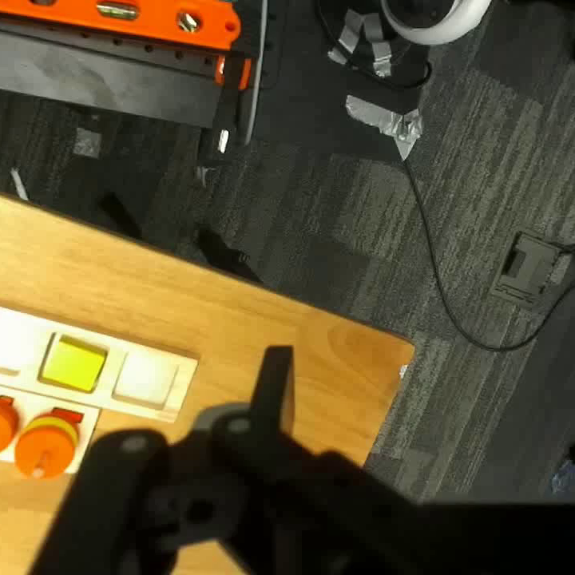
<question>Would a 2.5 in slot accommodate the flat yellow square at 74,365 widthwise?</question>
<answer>yes</answer>
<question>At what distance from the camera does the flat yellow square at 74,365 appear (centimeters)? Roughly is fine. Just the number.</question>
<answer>41</answer>
